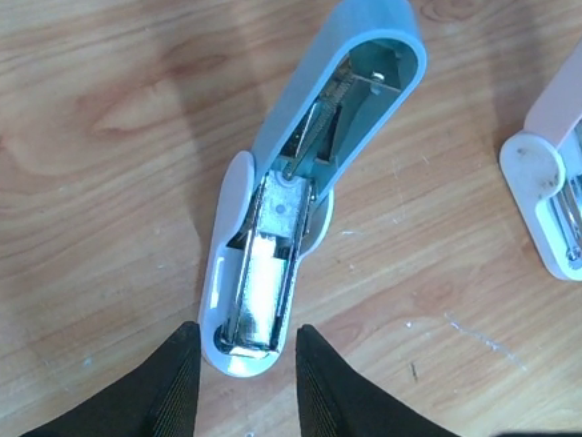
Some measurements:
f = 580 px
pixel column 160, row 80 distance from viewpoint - 0.18 meters
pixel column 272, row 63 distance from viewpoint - 0.19 meters
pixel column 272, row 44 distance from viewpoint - 0.19 meters
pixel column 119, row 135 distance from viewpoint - 0.17 meters
